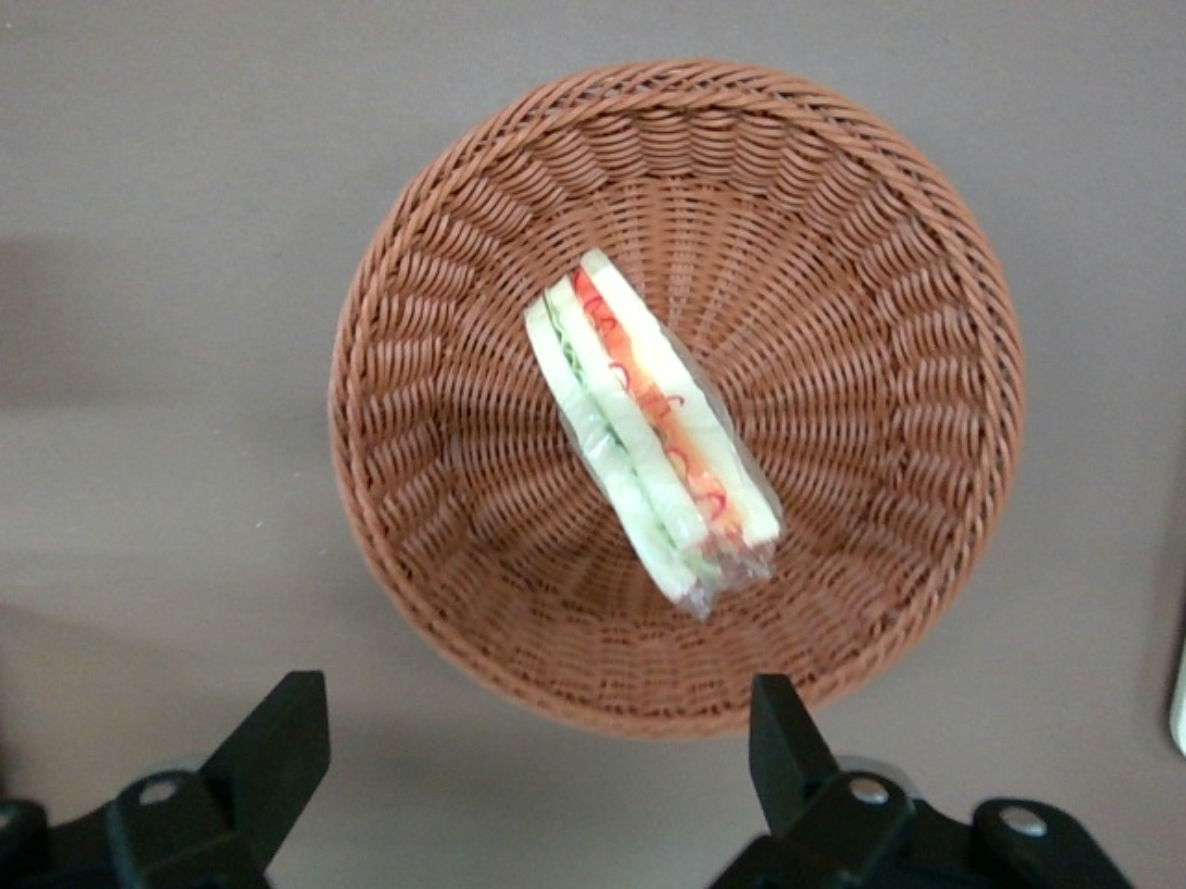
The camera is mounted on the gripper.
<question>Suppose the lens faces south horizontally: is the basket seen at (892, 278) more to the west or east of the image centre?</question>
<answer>West</answer>
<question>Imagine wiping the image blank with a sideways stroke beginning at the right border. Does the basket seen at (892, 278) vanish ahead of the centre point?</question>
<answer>Yes</answer>
